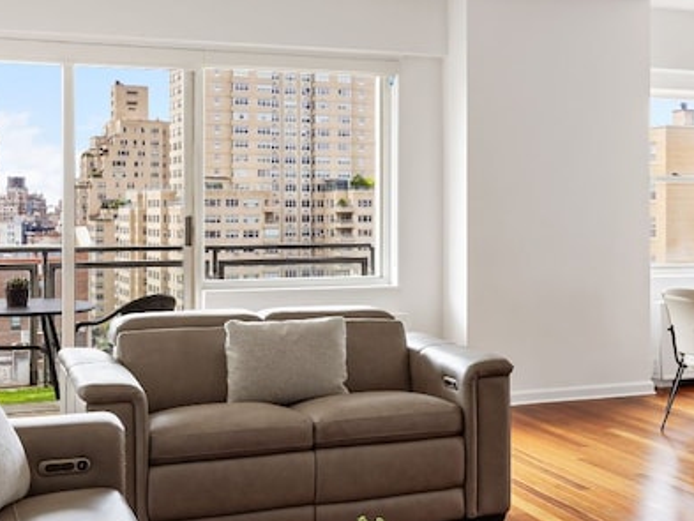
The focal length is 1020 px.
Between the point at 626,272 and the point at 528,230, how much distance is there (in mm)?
813

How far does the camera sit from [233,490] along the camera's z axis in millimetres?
3833

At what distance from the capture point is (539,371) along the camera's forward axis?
6681mm

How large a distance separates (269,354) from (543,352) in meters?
2.83

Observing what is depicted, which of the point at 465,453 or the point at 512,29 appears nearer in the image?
the point at 465,453

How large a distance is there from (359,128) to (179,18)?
4.59ft

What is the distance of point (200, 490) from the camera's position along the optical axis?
12.4 ft

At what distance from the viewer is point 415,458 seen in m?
4.06

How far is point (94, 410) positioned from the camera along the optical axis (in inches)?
144

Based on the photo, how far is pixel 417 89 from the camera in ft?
21.8

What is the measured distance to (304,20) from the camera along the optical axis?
6225 mm

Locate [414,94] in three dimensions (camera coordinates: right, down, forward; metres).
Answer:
(0.44, -1.09, 6.65)

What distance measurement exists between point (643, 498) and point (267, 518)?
1723 mm

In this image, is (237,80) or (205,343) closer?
(205,343)

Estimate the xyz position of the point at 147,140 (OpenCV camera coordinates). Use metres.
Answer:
(-1.20, -0.73, 6.17)

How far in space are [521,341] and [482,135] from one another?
1371mm

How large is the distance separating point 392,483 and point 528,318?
2.81 m

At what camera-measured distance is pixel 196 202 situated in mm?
6269

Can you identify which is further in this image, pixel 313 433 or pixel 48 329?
pixel 48 329

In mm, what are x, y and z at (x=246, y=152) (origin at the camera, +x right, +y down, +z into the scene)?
(-630, -677, 6394)

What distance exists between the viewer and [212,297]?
625cm
